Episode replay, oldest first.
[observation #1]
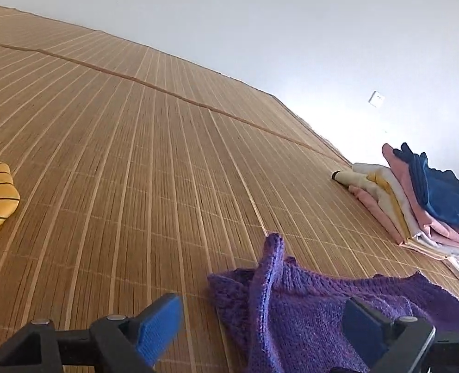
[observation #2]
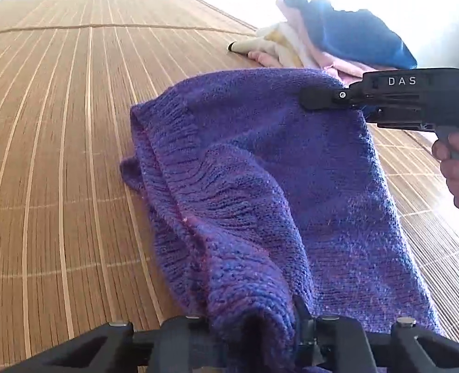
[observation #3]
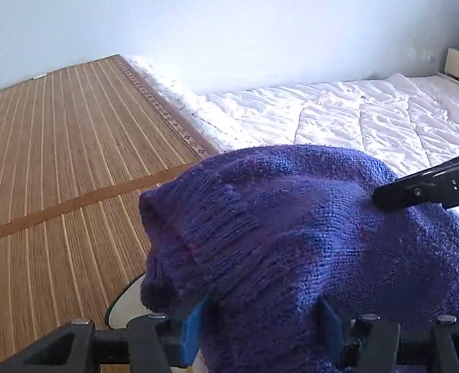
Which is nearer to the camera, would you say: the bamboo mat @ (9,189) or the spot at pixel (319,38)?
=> the bamboo mat @ (9,189)
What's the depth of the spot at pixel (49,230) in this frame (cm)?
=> 44.7 centimeters
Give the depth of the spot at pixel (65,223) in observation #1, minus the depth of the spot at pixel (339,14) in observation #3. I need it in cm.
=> -130.9 centimeters
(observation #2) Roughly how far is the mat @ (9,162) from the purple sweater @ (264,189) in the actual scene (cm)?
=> 22.8 centimeters
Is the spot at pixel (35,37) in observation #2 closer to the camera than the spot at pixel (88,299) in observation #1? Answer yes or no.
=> no
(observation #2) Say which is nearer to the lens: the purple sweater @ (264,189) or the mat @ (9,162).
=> the purple sweater
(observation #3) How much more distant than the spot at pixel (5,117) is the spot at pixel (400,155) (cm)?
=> 37.1 centimeters
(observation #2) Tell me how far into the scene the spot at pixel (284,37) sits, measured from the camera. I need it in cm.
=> 55.7 centimeters
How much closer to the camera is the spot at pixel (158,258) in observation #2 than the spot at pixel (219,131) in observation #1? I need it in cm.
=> 49.4 centimeters
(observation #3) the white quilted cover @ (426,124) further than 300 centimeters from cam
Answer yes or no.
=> no
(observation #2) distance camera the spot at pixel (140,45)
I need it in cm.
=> 59.7 centimeters
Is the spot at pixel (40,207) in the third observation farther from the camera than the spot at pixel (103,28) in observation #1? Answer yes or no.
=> no
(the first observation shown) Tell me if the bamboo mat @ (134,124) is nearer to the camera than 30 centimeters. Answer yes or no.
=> no
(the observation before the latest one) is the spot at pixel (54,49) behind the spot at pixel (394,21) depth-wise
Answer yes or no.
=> no
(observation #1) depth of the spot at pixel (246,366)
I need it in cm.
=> 21.8 centimeters
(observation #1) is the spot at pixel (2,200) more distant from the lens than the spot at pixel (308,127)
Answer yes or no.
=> no
